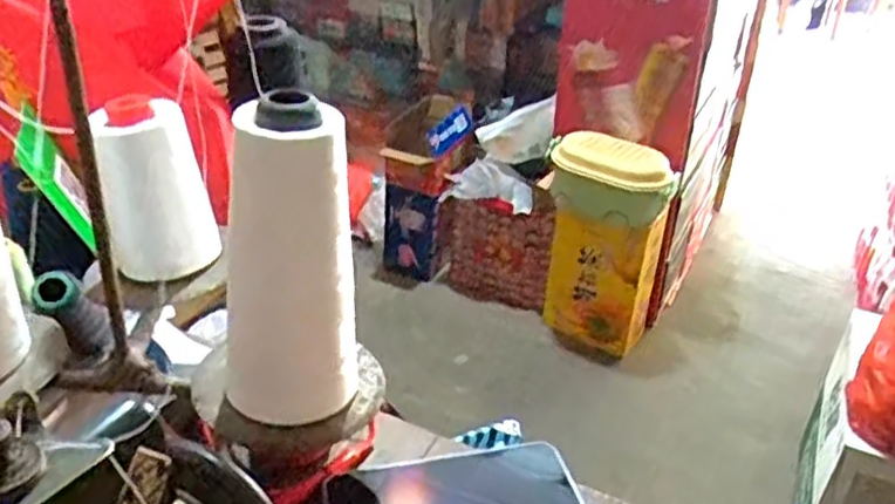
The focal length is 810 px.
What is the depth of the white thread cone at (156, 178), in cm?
49.5
